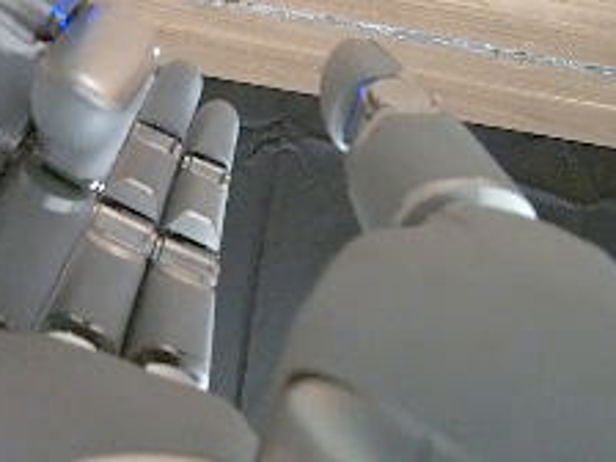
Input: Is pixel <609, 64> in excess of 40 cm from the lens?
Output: Yes.
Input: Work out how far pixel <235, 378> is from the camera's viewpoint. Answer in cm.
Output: 75.9 cm.
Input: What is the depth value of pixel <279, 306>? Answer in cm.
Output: 77.5 cm.
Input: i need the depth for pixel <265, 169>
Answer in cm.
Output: 75.9 cm.
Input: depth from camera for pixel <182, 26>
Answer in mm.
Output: 547 mm.
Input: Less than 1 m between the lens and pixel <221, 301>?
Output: Yes.
